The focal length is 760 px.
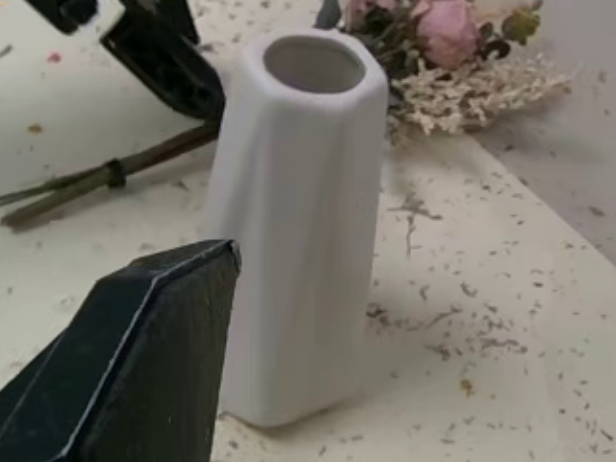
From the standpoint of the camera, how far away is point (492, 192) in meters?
0.407

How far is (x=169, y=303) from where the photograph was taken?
0.080 metres

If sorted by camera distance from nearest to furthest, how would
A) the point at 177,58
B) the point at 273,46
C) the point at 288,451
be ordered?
the point at 273,46 < the point at 288,451 < the point at 177,58

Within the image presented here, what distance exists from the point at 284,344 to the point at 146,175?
6.09 inches

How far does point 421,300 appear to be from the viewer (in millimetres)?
348

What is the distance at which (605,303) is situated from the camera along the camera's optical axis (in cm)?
36.1

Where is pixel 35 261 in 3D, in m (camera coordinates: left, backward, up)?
(0.113, -0.336, -0.012)

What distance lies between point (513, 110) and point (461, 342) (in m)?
0.190

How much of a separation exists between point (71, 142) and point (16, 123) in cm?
3.0

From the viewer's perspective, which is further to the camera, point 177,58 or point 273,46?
point 177,58

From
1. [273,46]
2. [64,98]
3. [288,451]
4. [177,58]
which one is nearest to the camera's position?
[273,46]

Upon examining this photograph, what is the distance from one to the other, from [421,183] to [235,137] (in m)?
0.198

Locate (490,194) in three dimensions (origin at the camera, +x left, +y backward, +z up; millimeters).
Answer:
(-100, -406, 20)

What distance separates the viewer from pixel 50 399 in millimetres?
66

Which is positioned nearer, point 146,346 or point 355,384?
point 146,346

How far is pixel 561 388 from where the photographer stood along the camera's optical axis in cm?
32.3

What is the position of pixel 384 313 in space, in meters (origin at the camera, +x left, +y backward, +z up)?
(-0.035, -0.340, -0.037)

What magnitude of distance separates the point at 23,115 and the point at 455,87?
22.4 cm

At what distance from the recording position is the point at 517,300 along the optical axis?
1.168 feet

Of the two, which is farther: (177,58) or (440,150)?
(440,150)

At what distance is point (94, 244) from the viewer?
347mm

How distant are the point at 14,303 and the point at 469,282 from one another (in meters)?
0.197

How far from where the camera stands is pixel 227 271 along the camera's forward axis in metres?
0.104
